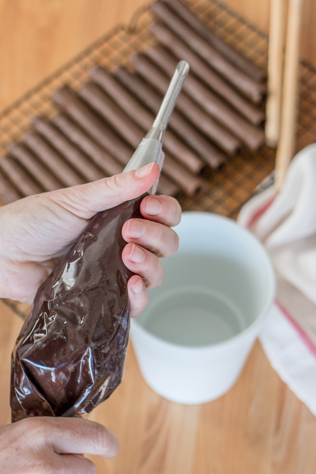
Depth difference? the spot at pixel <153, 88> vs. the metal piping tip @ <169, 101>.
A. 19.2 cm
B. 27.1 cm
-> B.
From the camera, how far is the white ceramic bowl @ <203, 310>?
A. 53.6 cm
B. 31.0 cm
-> A.
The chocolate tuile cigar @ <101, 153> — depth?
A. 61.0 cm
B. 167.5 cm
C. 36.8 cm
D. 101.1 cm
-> A.
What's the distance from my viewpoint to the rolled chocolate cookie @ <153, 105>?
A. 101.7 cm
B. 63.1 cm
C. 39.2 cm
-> B.
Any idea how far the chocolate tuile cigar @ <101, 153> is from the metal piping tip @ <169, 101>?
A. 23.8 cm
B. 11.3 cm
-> A.
